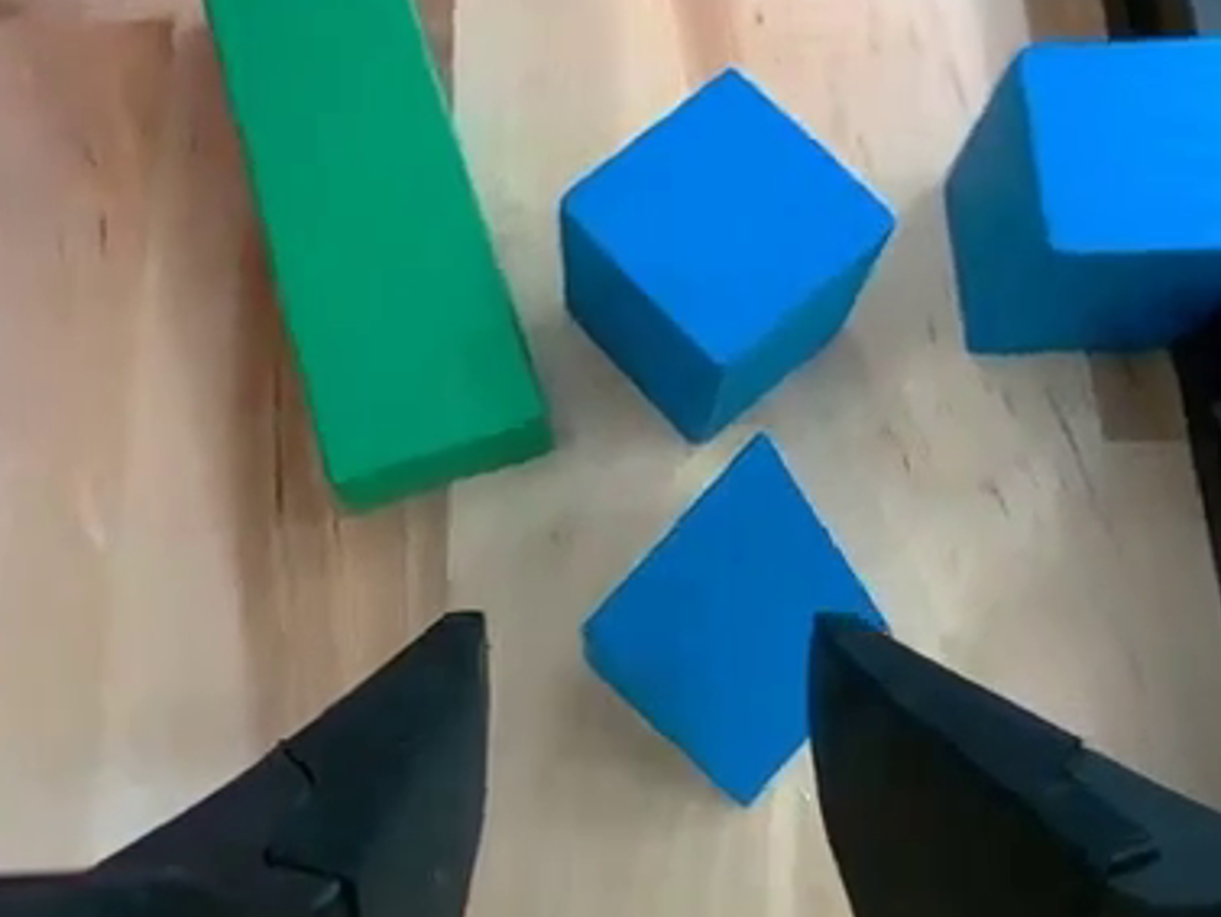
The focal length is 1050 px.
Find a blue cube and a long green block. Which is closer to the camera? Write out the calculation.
Blue cube: at (730, 610), depth: about 12.7 cm
Long green block: at (364, 199), depth: about 14.9 cm
Compare the depths: 12.7 < 14.9
Closer: blue cube
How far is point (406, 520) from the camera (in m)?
0.15
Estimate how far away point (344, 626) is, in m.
0.15
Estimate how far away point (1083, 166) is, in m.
0.13
